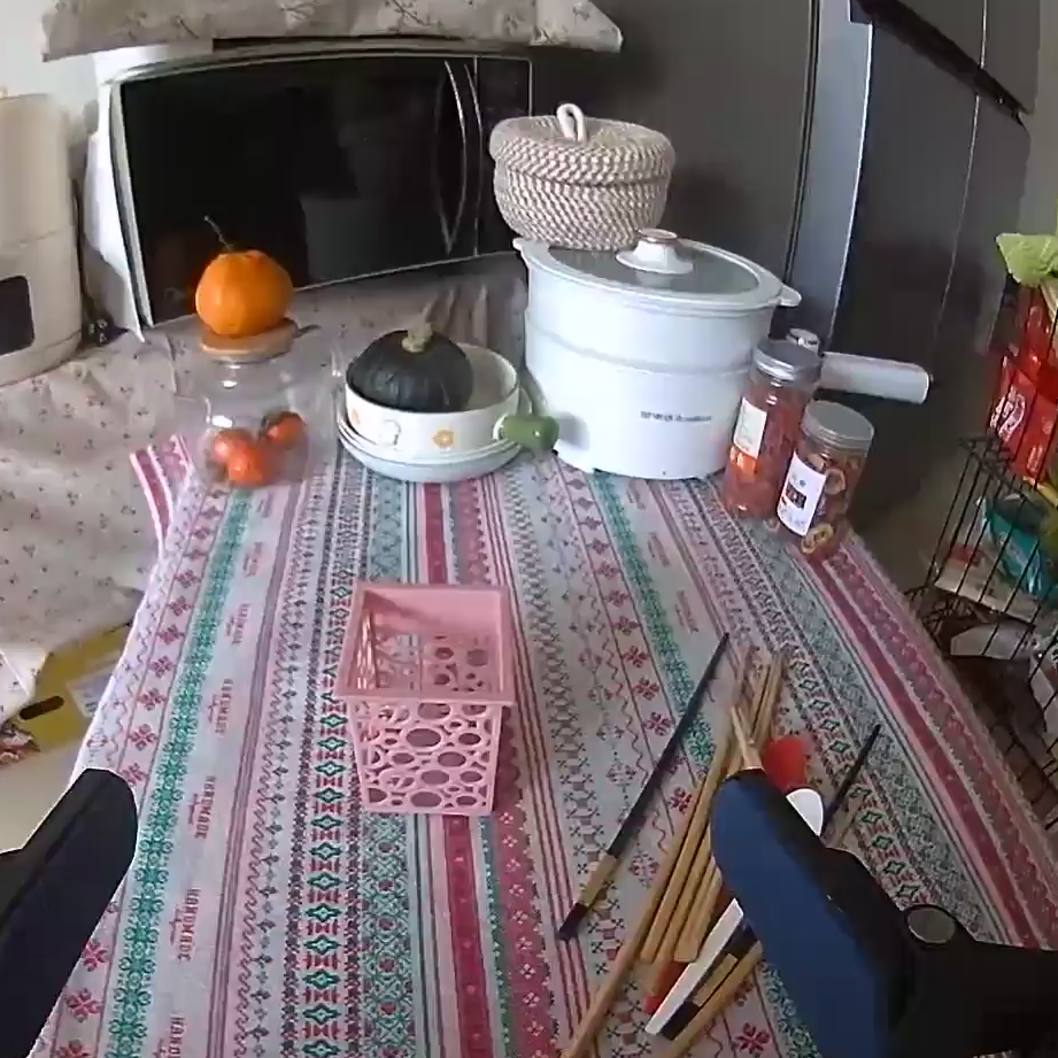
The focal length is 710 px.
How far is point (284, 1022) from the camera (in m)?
0.269
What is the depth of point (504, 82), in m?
0.634
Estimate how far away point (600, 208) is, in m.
0.532
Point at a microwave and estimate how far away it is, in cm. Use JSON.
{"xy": [344, 160], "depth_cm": 61.5}
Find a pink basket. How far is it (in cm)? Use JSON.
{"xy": [426, 663], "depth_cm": 38.3}
